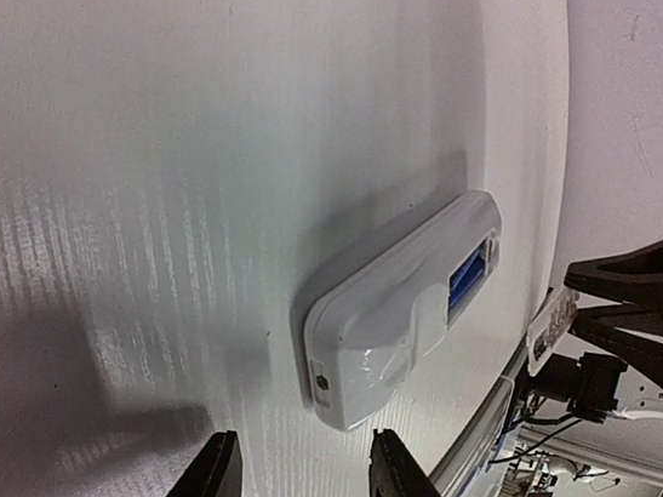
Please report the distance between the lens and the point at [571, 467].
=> 1662 millimeters
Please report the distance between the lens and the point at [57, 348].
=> 62 millimeters
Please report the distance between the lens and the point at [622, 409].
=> 386 millimeters
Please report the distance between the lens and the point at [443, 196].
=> 181 millimeters
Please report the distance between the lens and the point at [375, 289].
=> 123 millimeters
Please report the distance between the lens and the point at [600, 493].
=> 3005 millimeters
